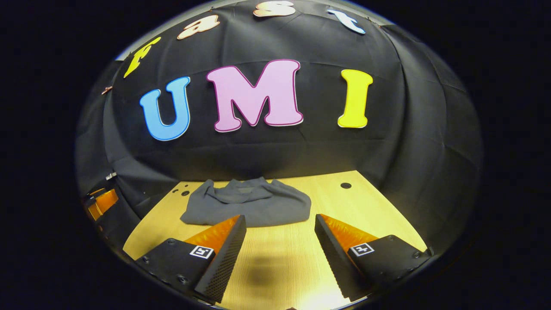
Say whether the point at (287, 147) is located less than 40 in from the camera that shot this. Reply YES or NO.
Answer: YES.
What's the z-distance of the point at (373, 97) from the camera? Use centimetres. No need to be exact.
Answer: 46
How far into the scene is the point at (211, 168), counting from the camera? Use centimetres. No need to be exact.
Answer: 68
